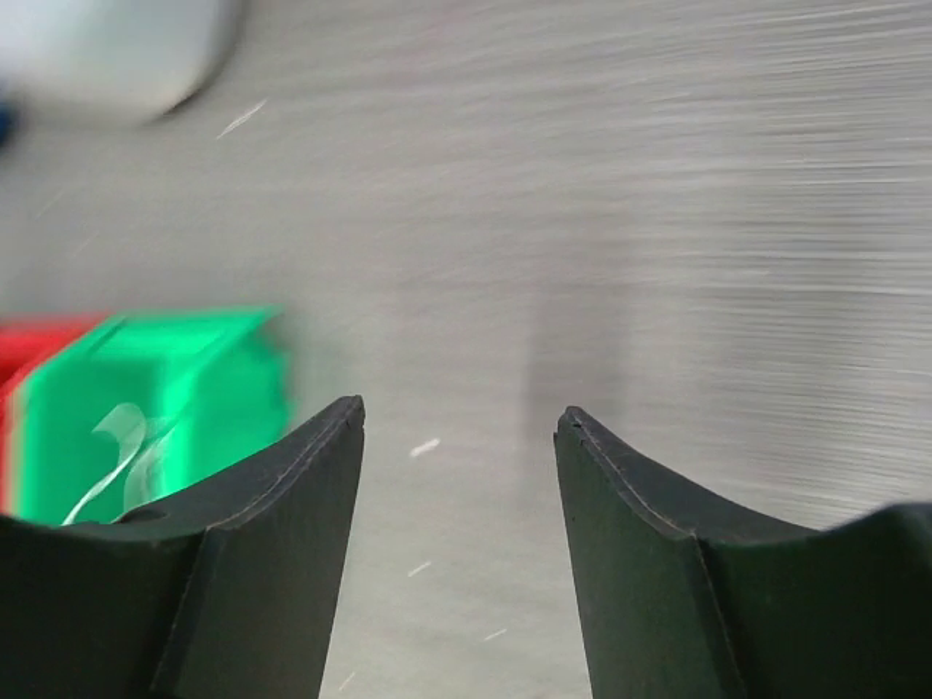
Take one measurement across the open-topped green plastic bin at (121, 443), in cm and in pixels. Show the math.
Physical span ≈ 13.5 cm
Edge pixels: (21, 423), (287, 407)
Span in the image = √((287 - 21)² + (423 - 407)²) = 266 px
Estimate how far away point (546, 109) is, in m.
0.28
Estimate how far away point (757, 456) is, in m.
0.24
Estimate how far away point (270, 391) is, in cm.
31.3
